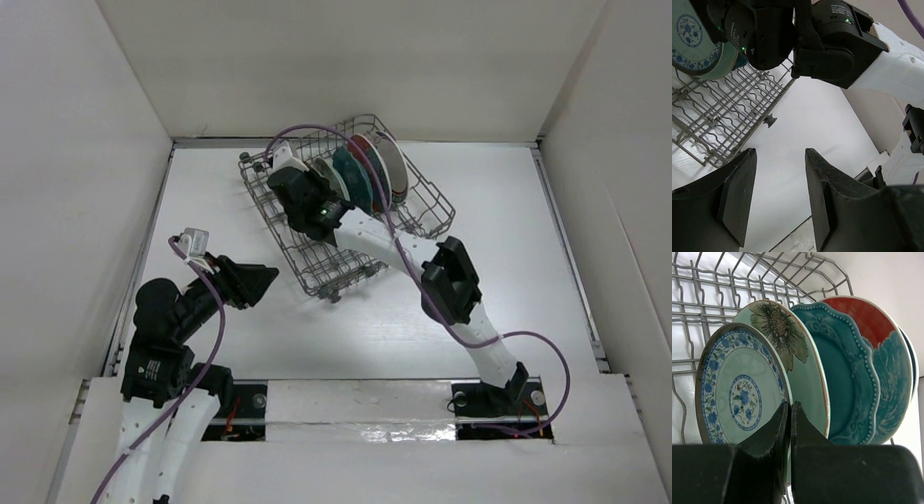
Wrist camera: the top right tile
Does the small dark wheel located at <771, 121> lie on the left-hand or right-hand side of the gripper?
left

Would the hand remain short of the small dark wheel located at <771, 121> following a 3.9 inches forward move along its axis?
Yes

